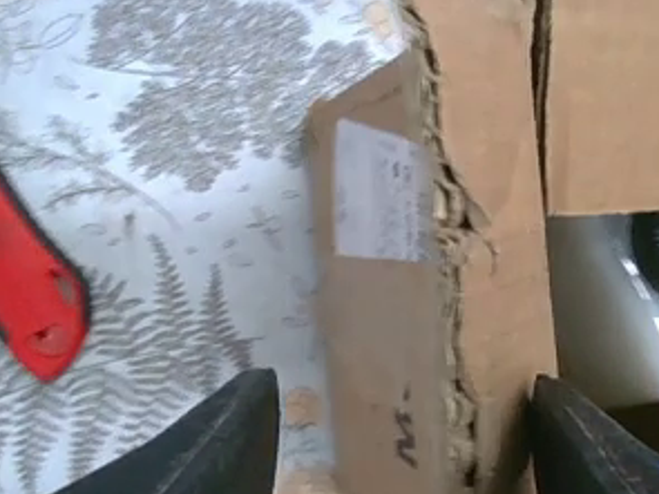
Q: Not the pixel distance, the real one: how far is the point at (177, 369) from the point at (642, 287)? Tell me briefly.
A: I get 21.0 centimeters.
Q: Compared with the point at (128, 300), is the point at (530, 112) farther from the camera? True or false?
A: false
Q: Could you estimate how far the point at (642, 287) is from the camera? Tell me briefly.
A: Maybe 22.0 centimeters.
Q: checking depth order, the point at (492, 157) or the point at (228, 423) nearer the camera? Tell me briefly.
A: Should be the point at (228, 423).
Q: How much distance separates the camera from the point at (81, 318)? Tell me briefly.
A: It's about 34.3 centimeters away.
Q: How far back from the lens is the point at (177, 369)? Tell me briefly.
A: Depth: 36.9 centimeters.
Q: Measure how far the point at (128, 300) and the point at (81, 318) are from each other. Tell me briefly.
A: Estimated: 2.6 centimeters.
Q: Give the 3D distance separating the point at (530, 112) and the point at (228, 423). Tell me briefly.
A: Roughly 7.8 centimeters in a straight line.
